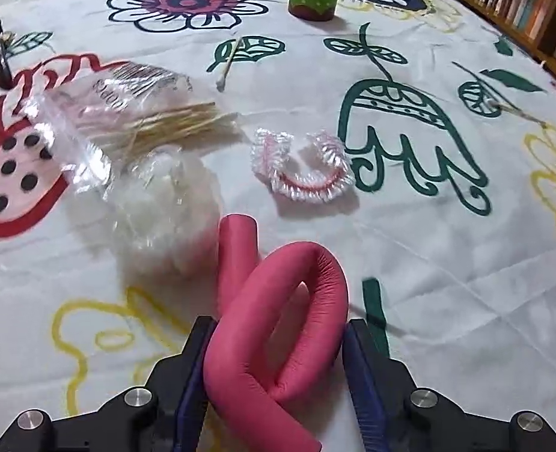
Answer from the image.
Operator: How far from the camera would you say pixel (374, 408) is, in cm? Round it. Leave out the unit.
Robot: 8
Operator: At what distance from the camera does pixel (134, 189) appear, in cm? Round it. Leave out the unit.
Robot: 13
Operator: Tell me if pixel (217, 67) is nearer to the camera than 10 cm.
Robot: No
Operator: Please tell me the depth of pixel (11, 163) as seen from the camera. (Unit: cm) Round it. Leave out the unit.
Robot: 16
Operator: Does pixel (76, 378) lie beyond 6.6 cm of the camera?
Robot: Yes
